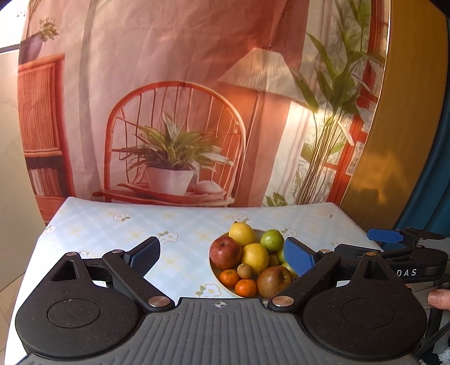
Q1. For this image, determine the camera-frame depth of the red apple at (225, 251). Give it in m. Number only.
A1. 0.361

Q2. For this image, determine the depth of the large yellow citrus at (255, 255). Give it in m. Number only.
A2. 0.370

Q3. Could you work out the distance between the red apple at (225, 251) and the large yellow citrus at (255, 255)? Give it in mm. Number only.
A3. 56

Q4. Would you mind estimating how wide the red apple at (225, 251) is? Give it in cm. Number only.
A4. 5.8

